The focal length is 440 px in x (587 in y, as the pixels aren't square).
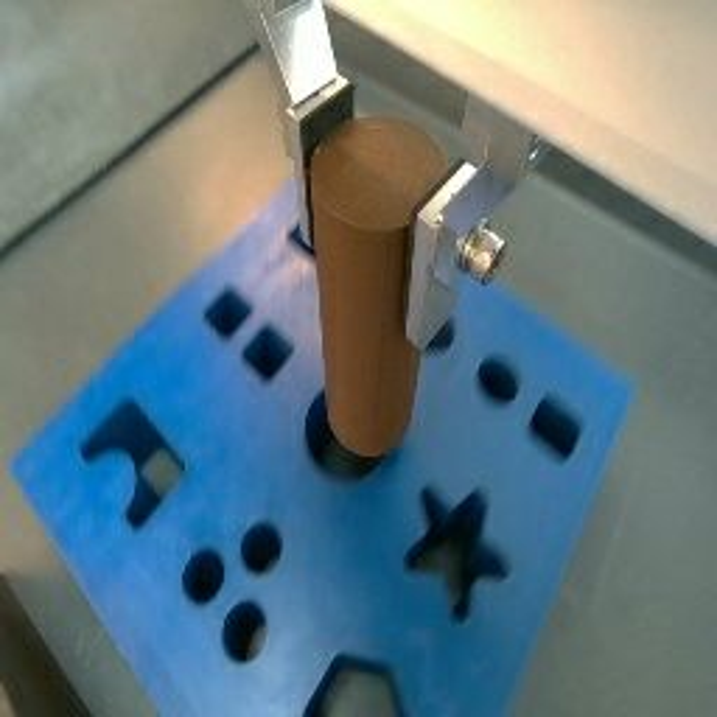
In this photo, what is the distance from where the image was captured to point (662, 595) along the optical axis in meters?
0.233

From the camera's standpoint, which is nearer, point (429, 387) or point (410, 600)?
point (410, 600)

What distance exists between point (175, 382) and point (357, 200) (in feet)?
0.501

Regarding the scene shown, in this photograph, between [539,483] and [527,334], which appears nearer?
[539,483]

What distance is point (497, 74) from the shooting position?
0.075m

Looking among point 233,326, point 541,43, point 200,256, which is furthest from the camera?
point 200,256

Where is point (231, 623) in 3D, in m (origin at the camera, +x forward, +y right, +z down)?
(0.188, -0.052, 0.086)

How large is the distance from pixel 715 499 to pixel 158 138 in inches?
18.50

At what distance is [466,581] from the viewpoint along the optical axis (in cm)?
23.2

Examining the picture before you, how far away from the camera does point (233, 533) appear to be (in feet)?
0.650

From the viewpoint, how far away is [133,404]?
0.231m

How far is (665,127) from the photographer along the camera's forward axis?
6.3 cm

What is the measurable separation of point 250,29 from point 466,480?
1.368 feet

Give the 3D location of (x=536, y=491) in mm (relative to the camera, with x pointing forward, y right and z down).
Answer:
(206, 88, 47)

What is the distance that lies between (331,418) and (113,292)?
0.743 feet

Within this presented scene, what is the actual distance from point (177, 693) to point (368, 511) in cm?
9.5

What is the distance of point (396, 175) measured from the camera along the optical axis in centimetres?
12.3

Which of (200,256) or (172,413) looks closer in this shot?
(172,413)

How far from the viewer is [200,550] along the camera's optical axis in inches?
7.73

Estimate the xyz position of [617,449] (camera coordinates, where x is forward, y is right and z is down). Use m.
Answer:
(0.269, 0.166, 0.042)

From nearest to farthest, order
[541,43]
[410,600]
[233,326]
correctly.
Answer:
[541,43] → [410,600] → [233,326]

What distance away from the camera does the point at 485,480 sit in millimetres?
209

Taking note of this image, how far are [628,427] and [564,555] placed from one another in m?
0.120
